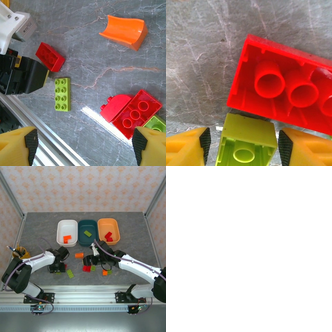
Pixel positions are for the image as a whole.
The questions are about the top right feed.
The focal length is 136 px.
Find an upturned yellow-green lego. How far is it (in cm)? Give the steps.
Pixel: (247, 138)
Edge pixels: (220, 138), (276, 149)
Span in pixels = sqrt((276 - 220)^2 + (149 - 138)^2) = 57 px
True span ≈ 3.1 cm
Depth = focal length * true span / span in pixels = 136 * 3.1 / 57 = 7.4 cm
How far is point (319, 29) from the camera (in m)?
0.067
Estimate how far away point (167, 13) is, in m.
0.069
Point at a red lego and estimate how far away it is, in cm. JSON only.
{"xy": [296, 90], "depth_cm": 6.5}
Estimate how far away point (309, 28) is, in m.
0.067
